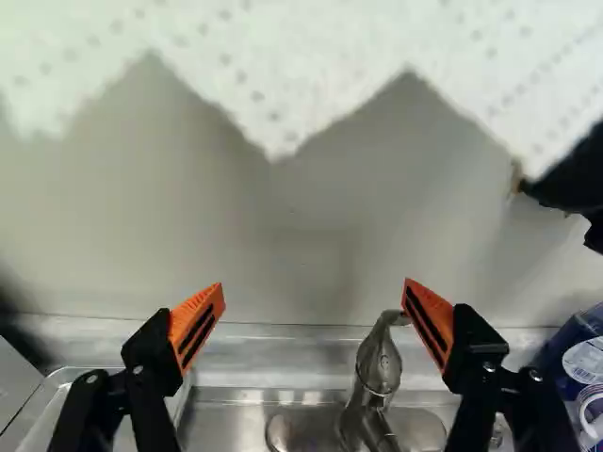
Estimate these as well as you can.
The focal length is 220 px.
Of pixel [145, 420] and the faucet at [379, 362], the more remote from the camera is the faucet at [379, 362].
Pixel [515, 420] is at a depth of 0.10 metres.
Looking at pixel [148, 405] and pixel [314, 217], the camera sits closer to pixel [148, 405].
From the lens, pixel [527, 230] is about 0.28 metres away.
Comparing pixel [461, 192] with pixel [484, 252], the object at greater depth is pixel [484, 252].
